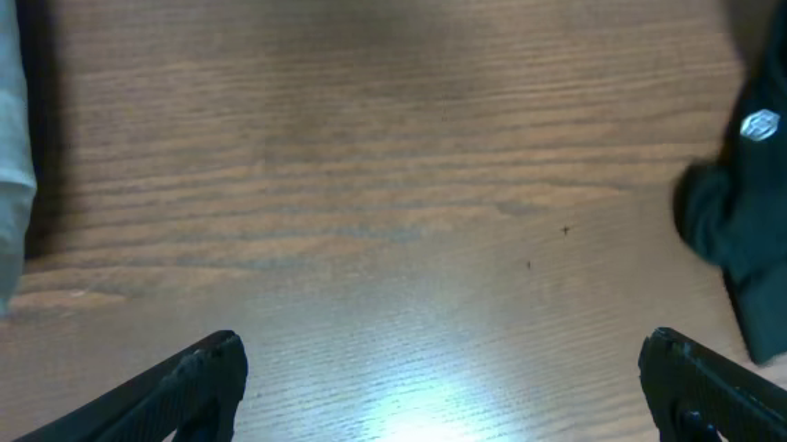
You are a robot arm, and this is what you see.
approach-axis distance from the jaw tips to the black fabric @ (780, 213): 22.9 cm
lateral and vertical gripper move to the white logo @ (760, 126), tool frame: Right by 25.0 cm, down by 3.5 cm
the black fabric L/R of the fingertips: Right
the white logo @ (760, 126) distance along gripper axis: 27.0 cm
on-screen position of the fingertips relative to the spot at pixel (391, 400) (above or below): Above
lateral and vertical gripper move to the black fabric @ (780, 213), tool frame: Right by 25.8 cm, down by 9.1 cm
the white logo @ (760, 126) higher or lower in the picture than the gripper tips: Higher
